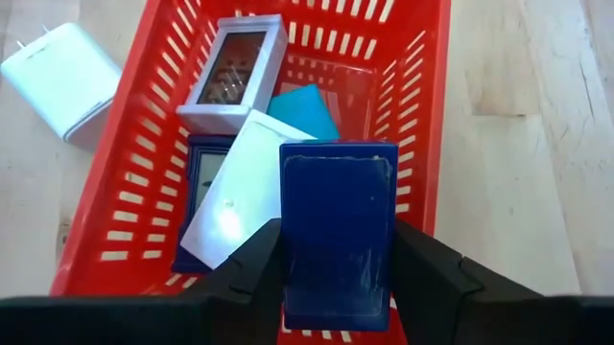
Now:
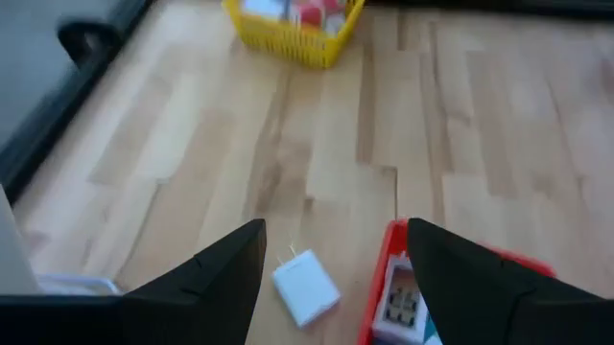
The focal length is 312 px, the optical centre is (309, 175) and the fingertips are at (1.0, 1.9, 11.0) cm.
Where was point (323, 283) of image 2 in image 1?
[99, 67]
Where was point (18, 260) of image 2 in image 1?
out of view
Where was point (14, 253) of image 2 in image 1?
out of view
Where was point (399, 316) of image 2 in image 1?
[224, 94]
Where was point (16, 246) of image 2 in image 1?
out of view
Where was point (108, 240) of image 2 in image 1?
out of view
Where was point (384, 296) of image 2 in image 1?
[204, 72]
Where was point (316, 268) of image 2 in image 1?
[84, 44]
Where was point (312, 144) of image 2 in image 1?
out of view
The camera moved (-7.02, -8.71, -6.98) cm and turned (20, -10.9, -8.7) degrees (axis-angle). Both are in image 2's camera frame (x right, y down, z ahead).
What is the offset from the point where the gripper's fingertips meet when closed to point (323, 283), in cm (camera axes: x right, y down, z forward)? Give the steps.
Same point in image 1: (99, 67)
Lens distortion: small
Without the rotation = (99, 67) rotated by (-20, 10.9, 8.7) degrees = (194, 163)
Parallax in x = 194 - 323 = -129 px
Pixels from centre = 194 - 309 = -115 px
Depth = (focal length * move right - pixels from centre * move ahead) / parallax = (312 * (-7.02) - (-115) * (-6.98)) / (-129) = (-2190.24 - 802.7) / (-129) = -2992.94 / (-129) = 23.2 cm
Right of the camera = (x - centre x) * depth / focal length = (323 - 309) * 23.2 / 312 = 1.0 cm
Down from the camera = (y - centre y) * depth / focal length = (283 - 175) * 23.2 / 312 = 8.0 cm
Offset = (right, down, depth) - fingertips = (1.0, 8.0, 23.2) - (1.0, 1.9, 11.0) = (0.0, 6.1, 12.2) cm
Between the fingers? no
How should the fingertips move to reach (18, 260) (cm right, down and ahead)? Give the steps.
Same point in image 1: out of view, so can't triangulate
Estimated depth ≈ 15.4 cm
Right of the camera ≈ -14.6 cm
Down from the camera ≈ 4.3 cm
Offset = (right, down, depth) - fingertips = (-14.6, 4.3, 15.4) - (1.0, 1.9, 11.0) = (-15.6, 2.4, 4.4) cm
Between the fingers? no
